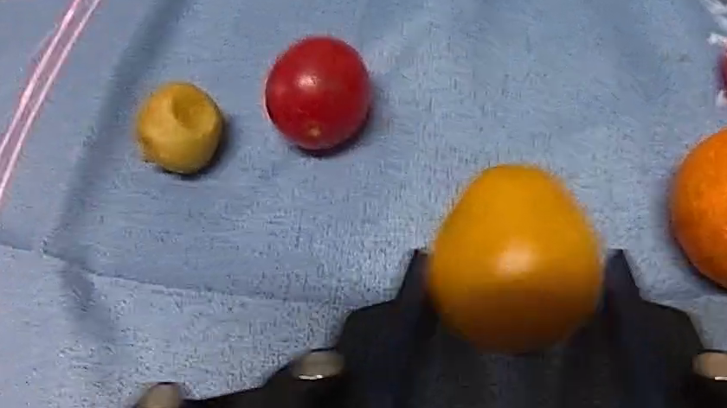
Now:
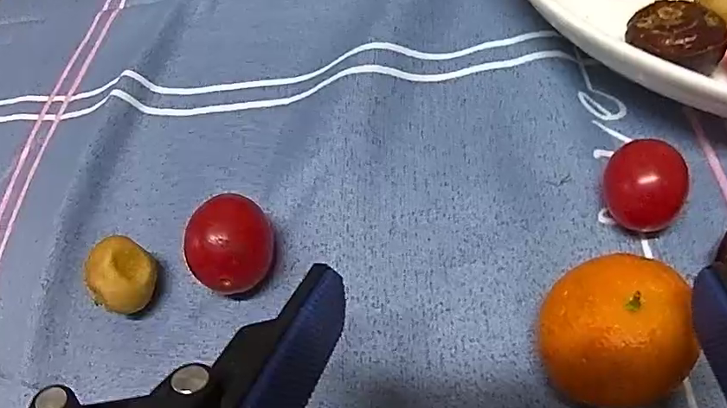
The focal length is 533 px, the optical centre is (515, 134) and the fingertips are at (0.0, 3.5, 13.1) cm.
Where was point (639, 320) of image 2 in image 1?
out of view
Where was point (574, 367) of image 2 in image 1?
[721, 234]
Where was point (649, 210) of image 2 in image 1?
out of view
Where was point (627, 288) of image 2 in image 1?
out of view
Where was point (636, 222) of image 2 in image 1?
out of view
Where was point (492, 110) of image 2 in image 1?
out of view
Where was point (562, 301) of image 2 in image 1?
[708, 162]
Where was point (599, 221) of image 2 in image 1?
[718, 102]
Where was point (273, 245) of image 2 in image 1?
[369, 96]
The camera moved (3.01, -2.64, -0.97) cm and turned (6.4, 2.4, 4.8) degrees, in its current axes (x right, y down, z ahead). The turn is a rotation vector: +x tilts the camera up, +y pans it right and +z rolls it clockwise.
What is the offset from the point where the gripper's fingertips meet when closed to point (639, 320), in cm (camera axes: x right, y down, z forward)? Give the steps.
Match in image 1: out of view, so can't triangulate
Depth by eye ≈ 12.1 cm
Right of the camera ≈ 3.0 cm
Down from the camera ≈ 4.5 cm
Offset = (right, down, depth) - fingertips = (3.0, 4.5, 12.1) - (0.0, 3.5, 13.1) = (3.0, 1.0, -1.0) cm
Would the fingertips close on that exact spot? maybe
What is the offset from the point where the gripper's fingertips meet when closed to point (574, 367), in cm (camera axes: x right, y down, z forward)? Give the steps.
Match in image 1: (721, 234)
Lens distortion: noticeable, but triangulation still works here
With the camera's turn undone = (721, 234) rotated by (-6.4, -2.4, -4.8) degrees = (711, 278)
Disparity in x = 711 - 574 = 137 px
Pixels from centre = 711 - 515 = 196 px
Depth = (focal length × move right - pixels from centre × move ahead) / disparity = (533 × 3.01 - 196 × (-0.97)) / 137 = (1604.33 - (-190.12)) / 137 = 1794.45 / 137 = 13.1 cm
Right of the camera ≈ 1.5 cm
Down from the camera ≈ 6.2 cm
Offset = (right, down, depth) - fingertips = (1.5, 6.2, 13.1) - (0.0, 3.5, 13.1) = (1.5, 2.7, 0.0) cm
Would the fingertips close on that exact spot? no
